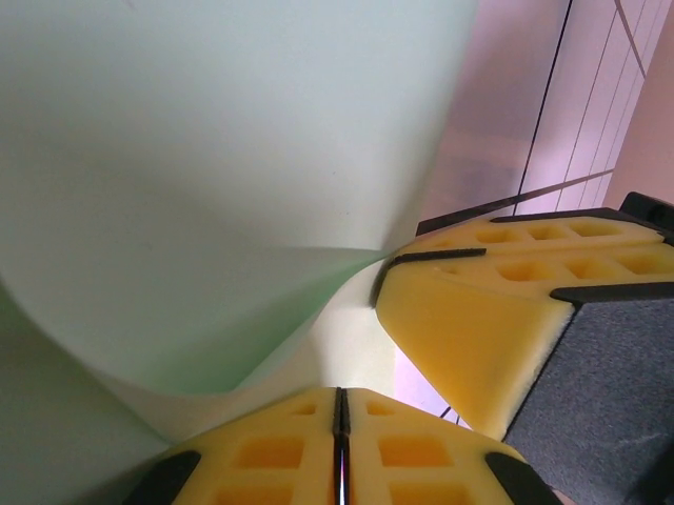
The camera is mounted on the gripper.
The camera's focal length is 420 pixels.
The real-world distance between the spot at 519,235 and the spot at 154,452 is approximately 0.094 m.
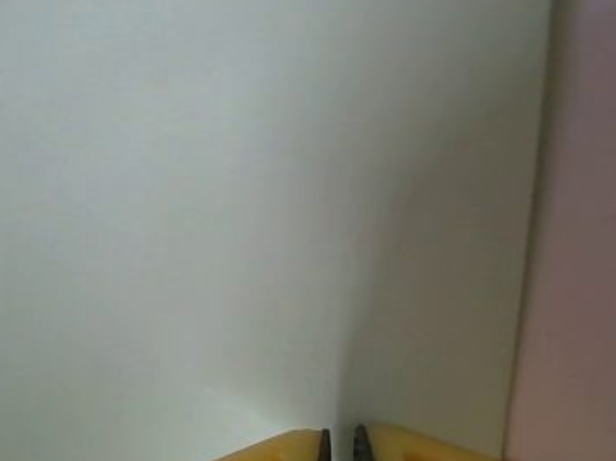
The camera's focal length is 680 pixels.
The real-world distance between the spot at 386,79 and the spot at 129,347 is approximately 0.084 m.
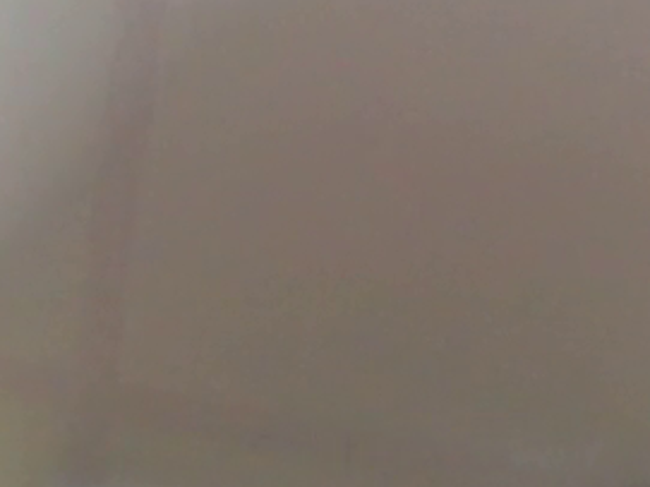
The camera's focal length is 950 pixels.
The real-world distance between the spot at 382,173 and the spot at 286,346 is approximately 0.019 m.
